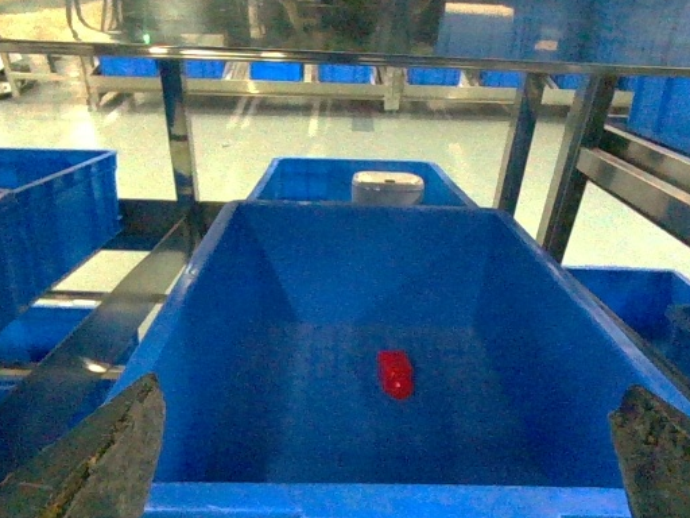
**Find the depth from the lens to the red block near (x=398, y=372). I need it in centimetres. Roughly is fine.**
Estimated at 59 cm.

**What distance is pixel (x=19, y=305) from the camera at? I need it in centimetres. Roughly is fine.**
Looks like 75 cm.

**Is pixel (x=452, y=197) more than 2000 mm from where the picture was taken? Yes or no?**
no

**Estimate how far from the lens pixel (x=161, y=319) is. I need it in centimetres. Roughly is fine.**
Maybe 40 cm.

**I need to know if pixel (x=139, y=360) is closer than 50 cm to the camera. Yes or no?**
yes

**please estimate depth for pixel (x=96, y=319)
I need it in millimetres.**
Roughly 671 mm.

